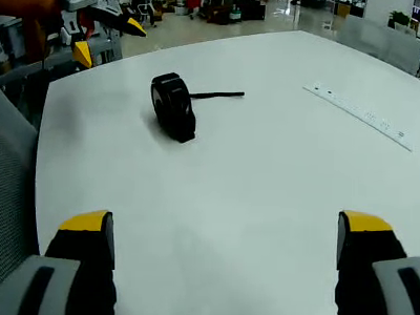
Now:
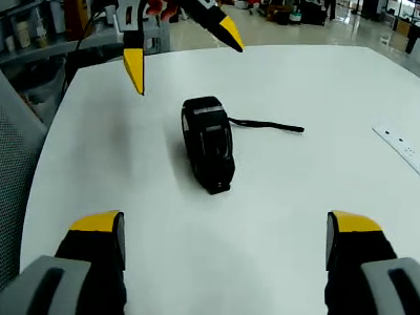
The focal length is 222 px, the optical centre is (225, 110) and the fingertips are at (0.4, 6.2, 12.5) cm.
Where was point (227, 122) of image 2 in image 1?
[185, 87]
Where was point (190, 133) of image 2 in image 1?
[160, 100]
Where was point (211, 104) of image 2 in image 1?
[172, 77]
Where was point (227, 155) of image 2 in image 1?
[188, 111]
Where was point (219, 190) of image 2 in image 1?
[187, 139]
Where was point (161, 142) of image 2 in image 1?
[136, 117]
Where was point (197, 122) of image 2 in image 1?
[165, 88]
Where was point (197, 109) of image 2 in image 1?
[163, 80]
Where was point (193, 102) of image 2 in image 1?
[160, 77]
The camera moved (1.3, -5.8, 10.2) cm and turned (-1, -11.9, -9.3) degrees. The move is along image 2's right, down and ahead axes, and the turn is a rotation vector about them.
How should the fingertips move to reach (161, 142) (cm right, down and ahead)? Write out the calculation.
Same point in image 1: (136, 117)
Lens distortion: small
With the camera's turn undone = (136, 117) rotated by (1, 11.9, 9.3) degrees = (186, 103)
Disparity in y = 103 - 142 = -39 px
Pixels from centre = 103 - 110 = -7 px
Depth = (focal length * move down - pixels from centre * move ahead) / disparity = (222 * (-5.8) - (-7) * 10.2) / (-39) = (-1287.6 - (-71.4)) / (-39) = -1216.2 / (-39) = 31.2 cm
Right of the camera ~ -9.5 cm
Down from the camera ~ 4.7 cm
Offset = (right, down, depth) - fingertips = (-9.5, 4.7, 31.2) - (0.4, 6.2, 12.5) = (-9.9, -1.5, 18.7) cm
Would the fingertips close on that exact spot? no
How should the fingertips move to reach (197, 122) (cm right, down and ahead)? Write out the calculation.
Same point in image 1: (165, 88)
Lens distortion: small
With the camera's turn undone = (165, 88) rotated by (1, 11.9, 9.3) degrees = (217, 79)
Disparity in y = 79 - 122 = -43 px
Pixels from centre = 79 - 110 = -31 px
Depth = (focal length * move down - pixels from centre * move ahead) / disparity = (222 * (-5.8) - (-31) * 10.2) / (-43) = (-1287.6 - (-316.2)) / (-43) = -971.4 / (-43) = 22.6 cm
Right of the camera = (x - centre x) * depth / focal length = (197 - 225) * 22.6 / 222 = -2.9 cm
Down from the camera = (y - centre y) * depth / focal length = (122 - 110) * 22.6 / 222 = 1.2 cm
Offset = (right, down, depth) - fingertips = (-2.9, 1.2, 22.6) - (0.4, 6.2, 12.5) = (-3.3, -5.0, 10.1) cm
Would the fingertips close on that exact spot? no
